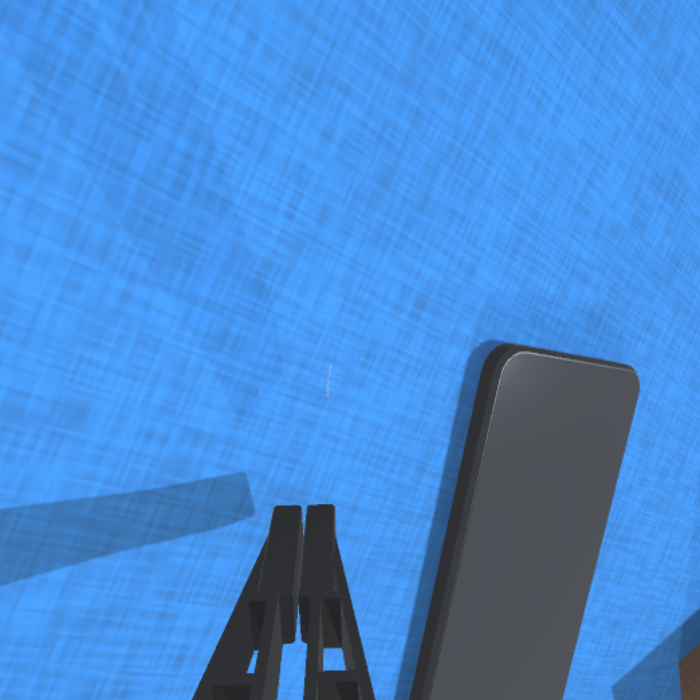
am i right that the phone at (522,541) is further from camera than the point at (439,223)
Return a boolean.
True

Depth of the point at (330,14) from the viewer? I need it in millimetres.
119 mm

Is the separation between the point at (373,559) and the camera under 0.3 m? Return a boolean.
True

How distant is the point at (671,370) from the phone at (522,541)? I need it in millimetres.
93 mm

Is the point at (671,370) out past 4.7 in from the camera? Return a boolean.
True

